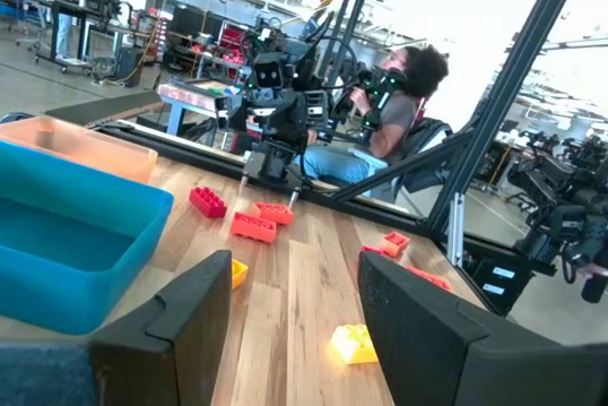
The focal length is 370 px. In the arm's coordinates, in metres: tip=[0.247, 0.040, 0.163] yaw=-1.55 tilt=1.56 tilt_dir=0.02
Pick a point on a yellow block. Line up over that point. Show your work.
Yellow block: at (352, 343)
Where the gripper would land: below the picture
Error right in the picture ≈ 0.123 m
Error up in the picture ≈ 0.190 m
Picture right, in the arm's axes = (cos(yaw), sin(yaw)) = (cos(-1.55), sin(-1.55)) = (0.021, -1.000)
Picture up, in the arm's axes = (-sin(yaw), cos(yaw)) = (1.000, 0.021)
Move = error right × picture right + error up × picture up = 0.123 × (0.021, -1.000) + 0.190 × (1.000, 0.021) = (0.193, -0.119) m
New position = tip + move = (0.247, 0.040) + (0.193, -0.119) = (0.440, -0.079) m
Length of the move = √(0.193² + (-0.119)²) = 0.227 m
Already lined up (within 0.02 m)? 0.227 ≥ 0.02, so no
